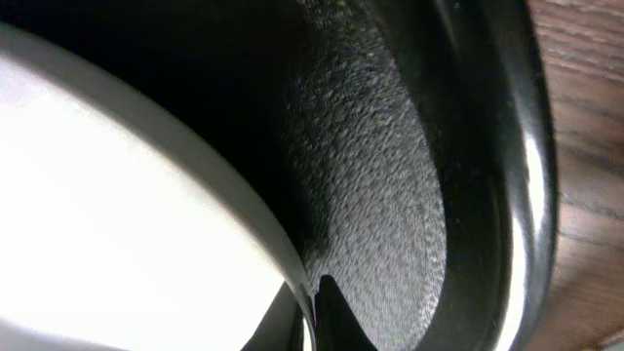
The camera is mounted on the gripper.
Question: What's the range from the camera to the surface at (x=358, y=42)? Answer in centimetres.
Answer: about 6.0 cm

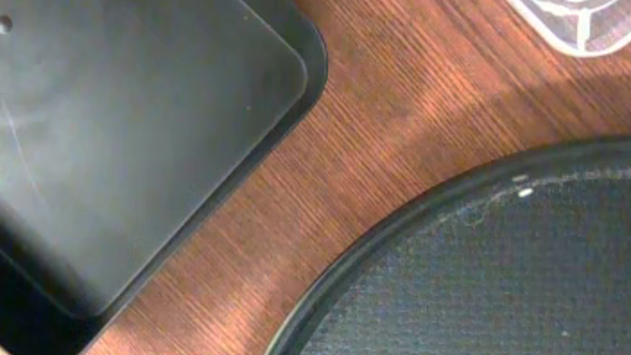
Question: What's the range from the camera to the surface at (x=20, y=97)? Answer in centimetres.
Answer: about 27.4 cm

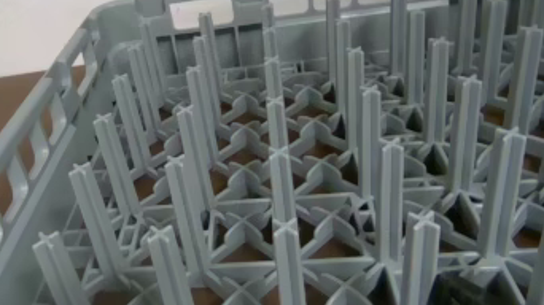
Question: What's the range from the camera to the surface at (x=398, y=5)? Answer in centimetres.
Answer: about 47.5 cm

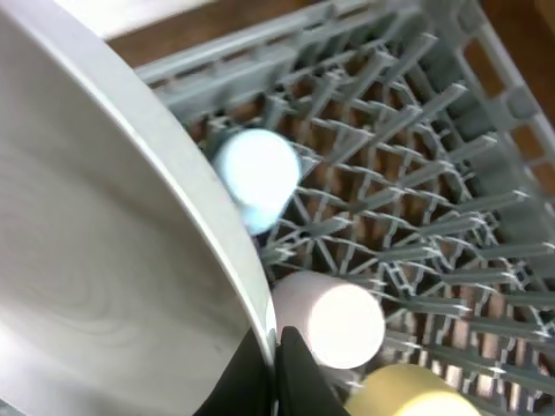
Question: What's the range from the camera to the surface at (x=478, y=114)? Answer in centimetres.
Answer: about 39.4 cm

